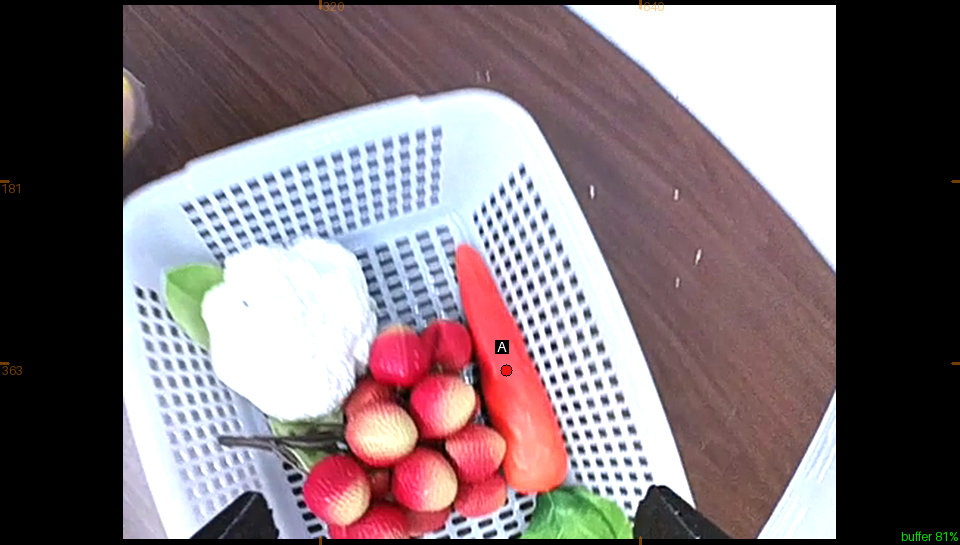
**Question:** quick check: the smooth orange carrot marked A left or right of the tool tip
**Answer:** Right.

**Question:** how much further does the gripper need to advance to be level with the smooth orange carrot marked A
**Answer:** 195 mm.

